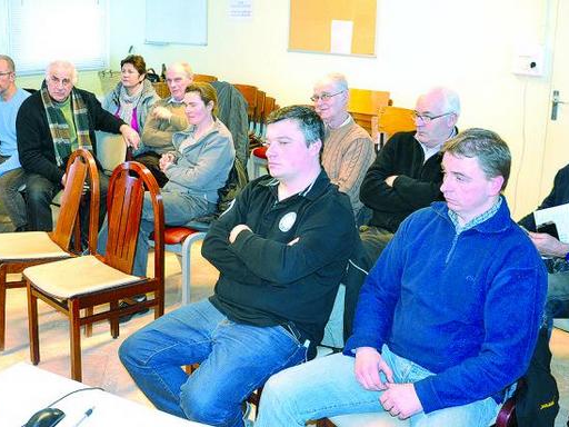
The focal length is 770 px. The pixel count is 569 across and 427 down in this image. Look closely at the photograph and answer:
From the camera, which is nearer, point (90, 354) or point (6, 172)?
point (90, 354)

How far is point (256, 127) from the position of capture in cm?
593

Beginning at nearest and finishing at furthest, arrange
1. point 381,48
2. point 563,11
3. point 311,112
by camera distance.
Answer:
point 311,112, point 563,11, point 381,48

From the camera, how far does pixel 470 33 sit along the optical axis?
15.7 ft

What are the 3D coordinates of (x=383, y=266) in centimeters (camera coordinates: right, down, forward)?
(28, 15, 221)

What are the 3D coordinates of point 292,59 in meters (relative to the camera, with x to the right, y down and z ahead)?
(0.06, -1.16, 5.79)

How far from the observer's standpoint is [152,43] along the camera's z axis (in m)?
6.77

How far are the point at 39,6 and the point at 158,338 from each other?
5.09 metres

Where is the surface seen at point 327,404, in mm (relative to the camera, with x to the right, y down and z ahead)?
(112, 502, 2035)

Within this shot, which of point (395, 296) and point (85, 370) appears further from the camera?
point (85, 370)

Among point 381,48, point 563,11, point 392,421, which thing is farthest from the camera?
point 381,48

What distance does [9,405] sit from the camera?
170 cm

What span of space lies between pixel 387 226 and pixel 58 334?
1562 millimetres

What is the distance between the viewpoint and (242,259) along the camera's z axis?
2.30 m

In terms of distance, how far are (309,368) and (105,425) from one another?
0.67m

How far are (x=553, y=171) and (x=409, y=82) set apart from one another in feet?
3.69

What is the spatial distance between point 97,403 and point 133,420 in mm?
115

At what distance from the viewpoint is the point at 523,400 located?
6.42 feet

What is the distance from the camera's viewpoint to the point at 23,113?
4263mm

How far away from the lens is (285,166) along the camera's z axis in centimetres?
236

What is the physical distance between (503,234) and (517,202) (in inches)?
115

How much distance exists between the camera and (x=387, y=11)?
17.0 ft

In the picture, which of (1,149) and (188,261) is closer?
(188,261)
